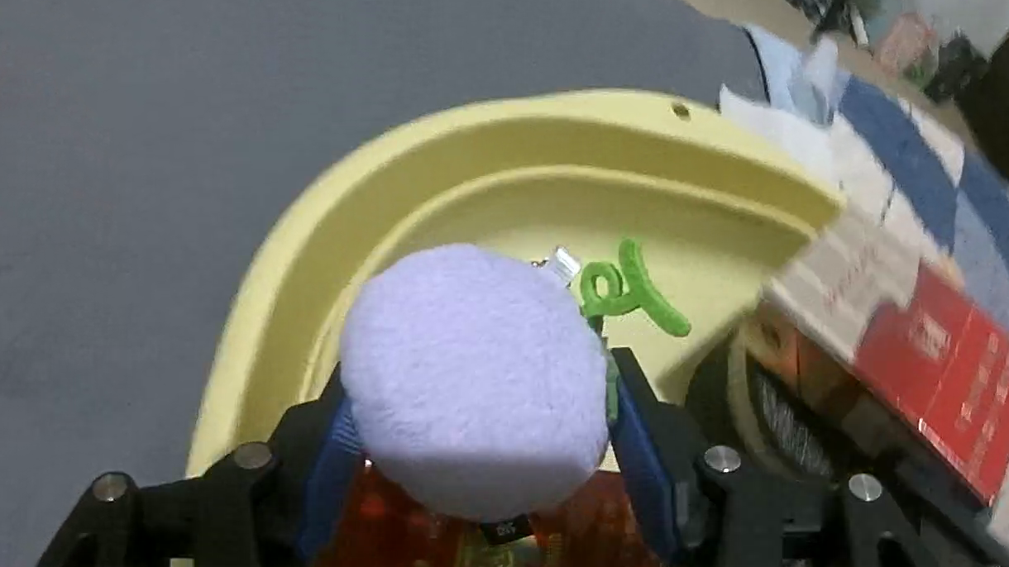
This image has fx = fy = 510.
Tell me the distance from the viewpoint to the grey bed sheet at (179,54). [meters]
Looks like 0.181 m.
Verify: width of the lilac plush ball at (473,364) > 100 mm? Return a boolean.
false
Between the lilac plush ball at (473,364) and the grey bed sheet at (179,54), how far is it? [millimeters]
Best guess: 187 mm.
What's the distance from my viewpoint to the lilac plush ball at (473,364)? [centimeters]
The depth is 9.4 cm.
